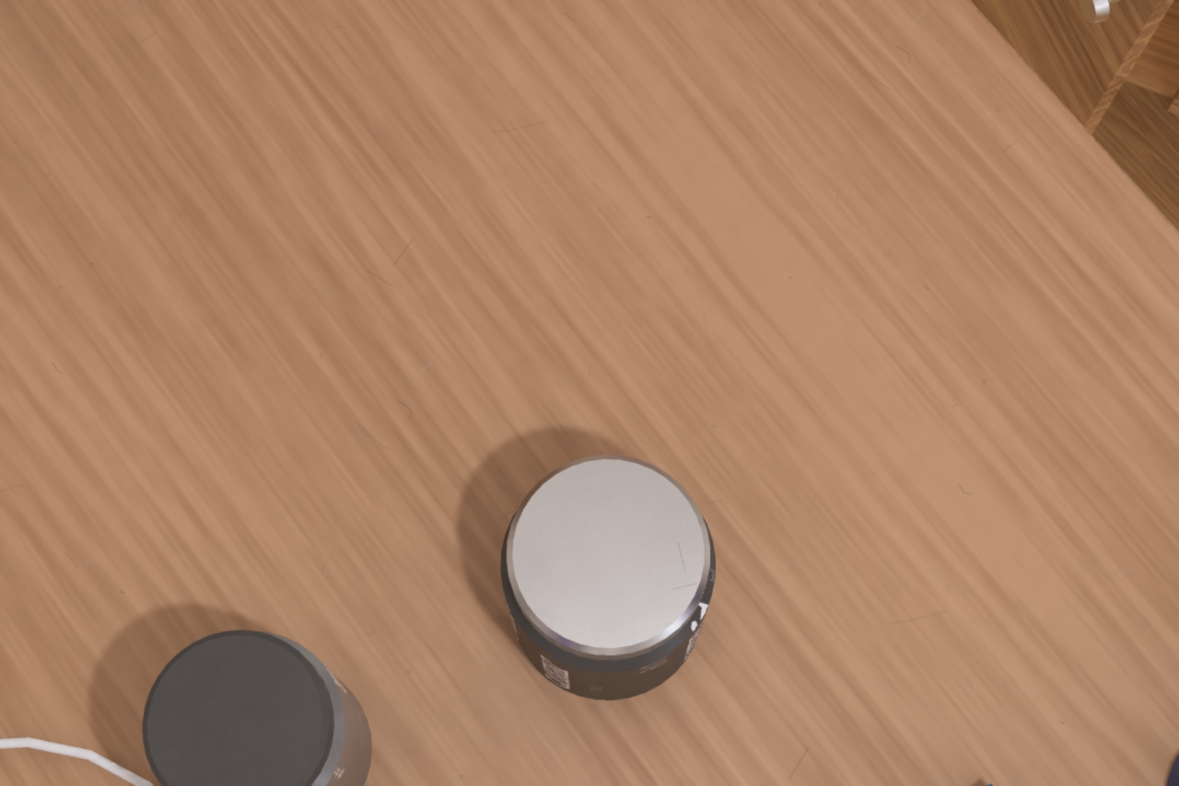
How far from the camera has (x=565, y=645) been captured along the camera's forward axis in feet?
1.930

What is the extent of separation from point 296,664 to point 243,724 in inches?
0.95

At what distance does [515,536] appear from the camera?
1.955 ft

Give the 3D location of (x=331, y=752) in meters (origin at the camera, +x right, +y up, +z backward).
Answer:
(-0.082, -0.114, -0.596)

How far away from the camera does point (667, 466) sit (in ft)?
2.316

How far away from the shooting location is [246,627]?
690 millimetres

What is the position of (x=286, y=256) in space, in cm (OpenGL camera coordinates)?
(-11.7, 5.3, -73.0)

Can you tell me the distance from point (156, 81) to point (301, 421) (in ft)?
0.506

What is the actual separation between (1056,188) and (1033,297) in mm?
47

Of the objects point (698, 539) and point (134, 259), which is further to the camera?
point (134, 259)

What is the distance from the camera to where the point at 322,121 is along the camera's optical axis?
0.746 metres

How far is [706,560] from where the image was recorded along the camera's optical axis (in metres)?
0.594

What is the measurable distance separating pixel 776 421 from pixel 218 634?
0.231m

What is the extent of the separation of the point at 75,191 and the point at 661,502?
287 mm

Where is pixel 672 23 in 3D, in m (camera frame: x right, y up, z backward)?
(0.033, 0.148, -0.757)

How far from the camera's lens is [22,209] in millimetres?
736

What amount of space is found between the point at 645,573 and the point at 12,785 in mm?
253

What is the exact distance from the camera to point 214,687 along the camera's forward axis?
585 mm

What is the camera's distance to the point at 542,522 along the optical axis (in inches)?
23.51
